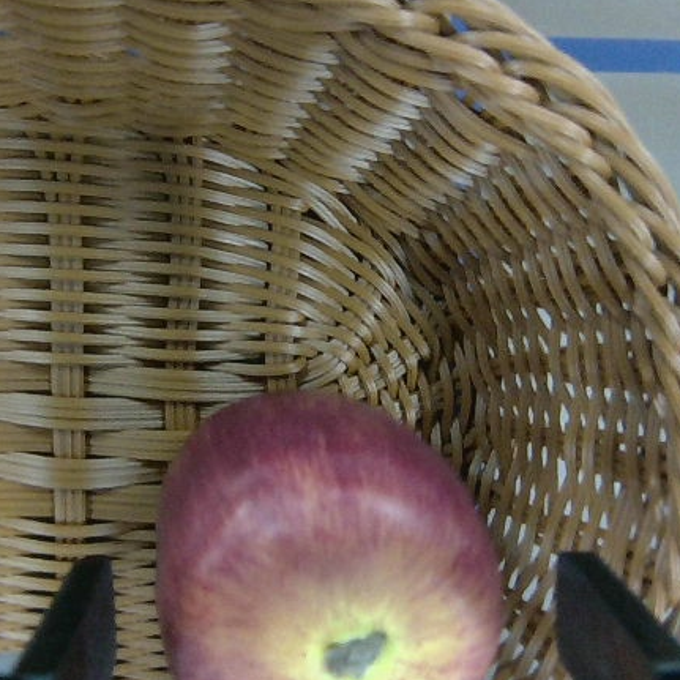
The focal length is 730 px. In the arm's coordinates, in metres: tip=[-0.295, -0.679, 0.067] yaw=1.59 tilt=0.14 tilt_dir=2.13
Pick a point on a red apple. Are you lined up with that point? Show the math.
Red apple: pixel (327, 560)
Where the gripper would land: (330, 573)
Gap right in the image ≈ -0.001 m
Gap up in the image ≈ 0.005 m
Image right, in the arm's axes = (cos(yaw), sin(yaw)) = (cos(1.59), sin(1.59)) = (-0.019, 1.000)
Image up, in the arm's axes = (-sin(yaw), cos(yaw)) = (-1.000, -0.019)
Move = gap right * image right + gap up * image up = -0.001 * (-0.019, 1.000) + 0.005 * (-1.000, -0.019) = (-0.005, -0.001) m
Target = tip + move = (-0.295, -0.679) + (-0.005, -0.001) = (-0.300, -0.680) m
Length of the move = sqrt((-0.005)^2 + (-0.001)^2) = 0.005 m
Lined up (within 0.02 m)? 0.005 < 0.02, so yes
